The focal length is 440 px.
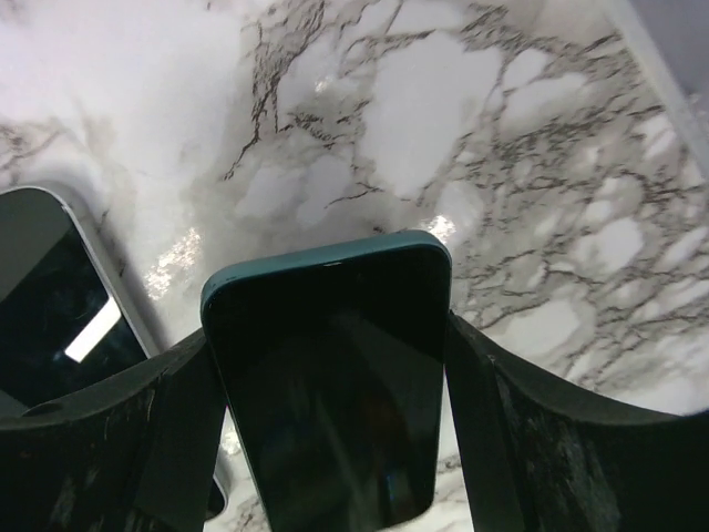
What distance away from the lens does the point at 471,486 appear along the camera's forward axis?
114 millimetres

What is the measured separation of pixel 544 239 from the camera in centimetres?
17.1

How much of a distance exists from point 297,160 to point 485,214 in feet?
0.24

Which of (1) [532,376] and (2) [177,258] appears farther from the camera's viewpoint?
(2) [177,258]

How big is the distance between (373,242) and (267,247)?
4.1 cm

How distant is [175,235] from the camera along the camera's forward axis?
15.1 centimetres

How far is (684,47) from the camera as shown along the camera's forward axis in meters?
0.16

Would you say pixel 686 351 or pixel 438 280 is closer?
pixel 438 280

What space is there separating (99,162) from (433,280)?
0.379ft

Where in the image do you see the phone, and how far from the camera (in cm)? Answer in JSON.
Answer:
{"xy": [332, 388], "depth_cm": 15.1}

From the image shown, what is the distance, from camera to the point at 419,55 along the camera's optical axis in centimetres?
14.4

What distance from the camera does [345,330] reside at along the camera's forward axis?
0.465ft

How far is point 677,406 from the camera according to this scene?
0.680ft

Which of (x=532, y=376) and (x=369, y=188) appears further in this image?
(x=369, y=188)

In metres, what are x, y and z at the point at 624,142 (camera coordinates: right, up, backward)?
(0.101, 0.048, -0.163)

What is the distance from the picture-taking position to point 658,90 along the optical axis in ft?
0.52

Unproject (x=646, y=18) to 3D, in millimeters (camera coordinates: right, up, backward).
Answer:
(102, 88, -151)

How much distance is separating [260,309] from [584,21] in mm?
146
